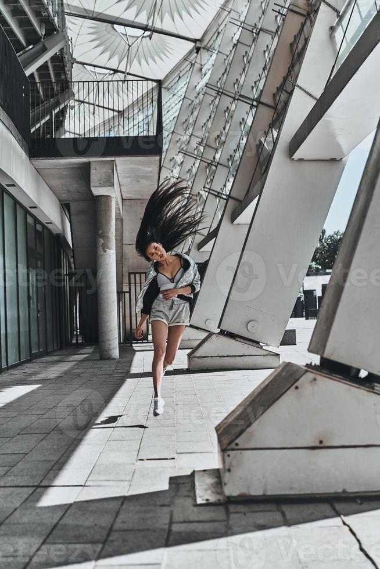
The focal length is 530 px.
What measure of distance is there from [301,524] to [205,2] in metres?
23.2

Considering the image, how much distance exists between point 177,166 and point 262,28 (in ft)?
45.4

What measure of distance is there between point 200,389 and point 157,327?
2.06 meters

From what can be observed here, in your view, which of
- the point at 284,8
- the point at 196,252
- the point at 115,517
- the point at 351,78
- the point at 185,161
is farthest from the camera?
the point at 185,161

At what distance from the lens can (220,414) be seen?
5238 millimetres

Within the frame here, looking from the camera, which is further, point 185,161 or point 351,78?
point 185,161

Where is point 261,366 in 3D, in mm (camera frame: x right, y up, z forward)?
(1273, -1448, 9484)

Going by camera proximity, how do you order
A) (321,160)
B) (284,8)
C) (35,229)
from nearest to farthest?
1. (321,160)
2. (284,8)
3. (35,229)

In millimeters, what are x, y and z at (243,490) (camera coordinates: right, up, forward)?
(288, -1102, 2861)

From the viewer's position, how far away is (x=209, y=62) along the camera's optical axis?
2297 centimetres

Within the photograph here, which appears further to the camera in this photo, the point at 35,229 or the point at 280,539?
the point at 35,229

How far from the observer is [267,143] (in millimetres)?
10352

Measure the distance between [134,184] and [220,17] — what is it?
10.0 meters

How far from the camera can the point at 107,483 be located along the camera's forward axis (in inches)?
127

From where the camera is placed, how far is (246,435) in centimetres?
291

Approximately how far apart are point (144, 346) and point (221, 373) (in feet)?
26.6

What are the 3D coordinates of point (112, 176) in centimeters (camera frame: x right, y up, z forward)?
(-189, 262, 1301)

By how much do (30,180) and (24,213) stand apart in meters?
1.36

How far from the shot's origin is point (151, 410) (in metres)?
5.73

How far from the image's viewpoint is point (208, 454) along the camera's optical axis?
149 inches

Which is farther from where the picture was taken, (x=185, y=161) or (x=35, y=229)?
(x=185, y=161)

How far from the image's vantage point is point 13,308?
11977 mm

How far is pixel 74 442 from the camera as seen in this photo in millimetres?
4344
